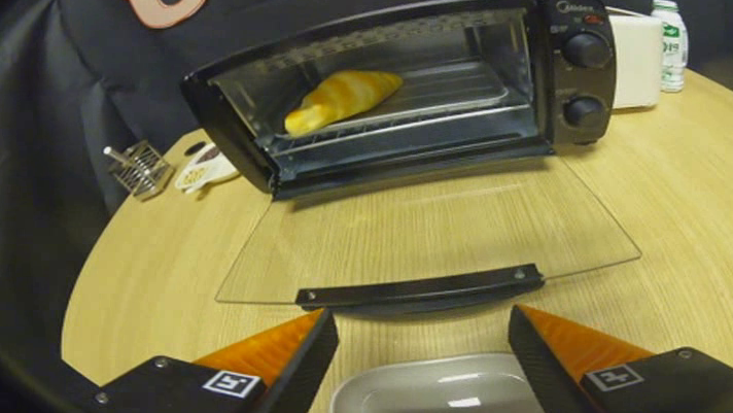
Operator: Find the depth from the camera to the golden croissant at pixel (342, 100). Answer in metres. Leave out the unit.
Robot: 0.357
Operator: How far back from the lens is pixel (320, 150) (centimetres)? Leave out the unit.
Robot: 36.4
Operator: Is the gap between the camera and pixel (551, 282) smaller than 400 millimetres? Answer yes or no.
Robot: Yes
